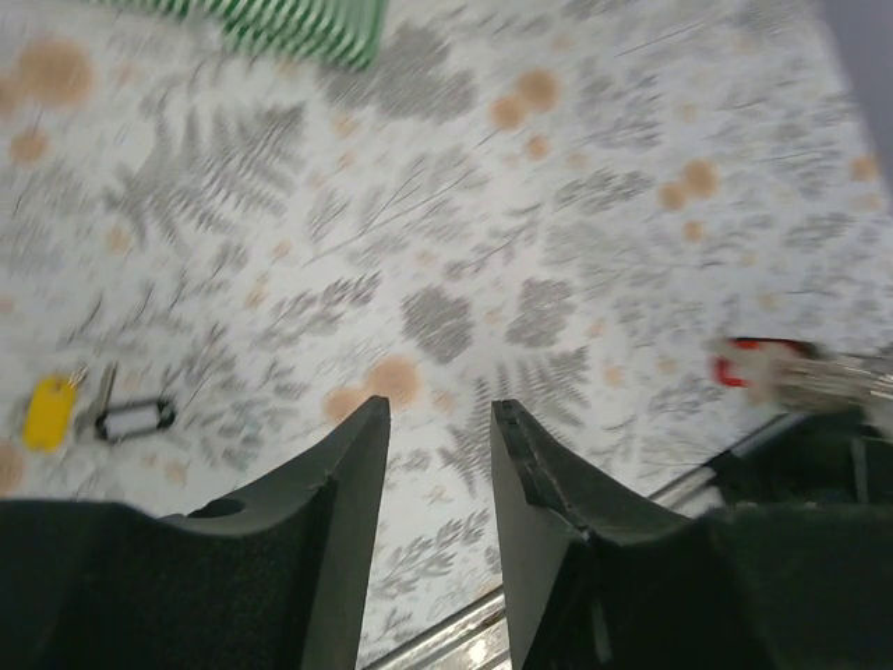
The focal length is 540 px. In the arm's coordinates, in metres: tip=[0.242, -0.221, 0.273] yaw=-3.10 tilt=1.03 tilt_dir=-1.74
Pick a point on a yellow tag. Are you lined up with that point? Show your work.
Yellow tag: at (53, 397)
Going straight down, the gripper lands at: (325, 408)
Error right in the picture ≈ -0.171 m
Error up in the picture ≈ 0.007 m
Picture right, in the arm's axes = (cos(yaw), sin(yaw)) = (cos(-3.10), sin(-3.10)) = (-0.999, -0.042)
Picture up, in the arm's axes = (-sin(yaw), cos(yaw)) = (0.042, -0.999)
Move = error right × picture right + error up × picture up = -0.171 × (-0.999, -0.042) + 0.007 × (0.042, -0.999) = (0.171, 0.000) m
Goal = tip + move = (0.242, -0.221) + (0.171, 0.000) = (0.413, -0.221) m
Distance to move = √(0.171² + 0.000²) = 0.171 m
Lined up (within 0.02 m)? 0.171 ≥ 0.02, so no
